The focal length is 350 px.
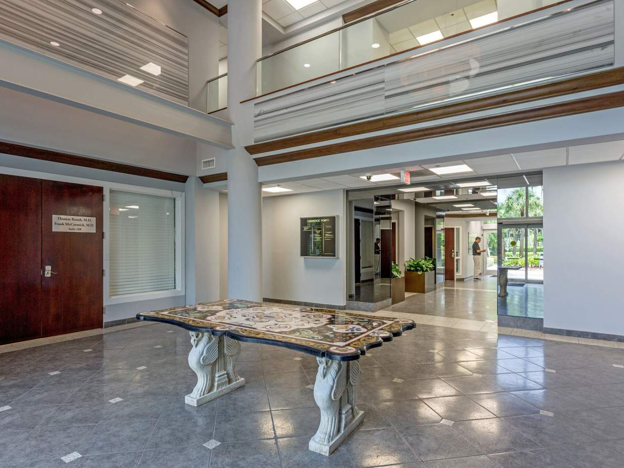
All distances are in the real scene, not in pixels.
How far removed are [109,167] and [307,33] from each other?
17.8 ft

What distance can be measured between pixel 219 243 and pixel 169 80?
3756 mm

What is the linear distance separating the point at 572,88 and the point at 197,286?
23.2ft

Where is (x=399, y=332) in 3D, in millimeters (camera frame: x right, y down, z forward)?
(704, 797, 2822)

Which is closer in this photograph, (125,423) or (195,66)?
(125,423)

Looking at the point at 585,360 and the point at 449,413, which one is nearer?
the point at 449,413

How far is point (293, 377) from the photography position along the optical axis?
158 inches

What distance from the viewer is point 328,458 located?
96.5 inches

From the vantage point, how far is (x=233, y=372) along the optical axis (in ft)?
12.2

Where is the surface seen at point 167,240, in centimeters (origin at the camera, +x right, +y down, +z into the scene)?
(-309, 13, 756)

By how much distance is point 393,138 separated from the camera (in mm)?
4870

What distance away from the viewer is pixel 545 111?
3858 millimetres

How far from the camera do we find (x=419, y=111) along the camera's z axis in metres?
4.48

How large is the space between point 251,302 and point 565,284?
5.08 metres

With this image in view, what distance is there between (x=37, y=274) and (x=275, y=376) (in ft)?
14.4

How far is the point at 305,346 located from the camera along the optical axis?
2.40m

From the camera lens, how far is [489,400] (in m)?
3.34

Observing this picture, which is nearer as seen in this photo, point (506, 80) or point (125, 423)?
point (125, 423)

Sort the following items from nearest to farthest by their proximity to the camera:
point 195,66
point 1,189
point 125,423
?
point 125,423 < point 1,189 < point 195,66

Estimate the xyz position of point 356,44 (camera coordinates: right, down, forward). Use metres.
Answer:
(0.67, -2.82, 5.21)

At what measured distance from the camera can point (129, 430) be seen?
9.34ft

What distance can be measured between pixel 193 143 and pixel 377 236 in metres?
4.65

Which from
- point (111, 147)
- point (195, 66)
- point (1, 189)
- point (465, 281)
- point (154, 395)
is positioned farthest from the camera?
point (465, 281)
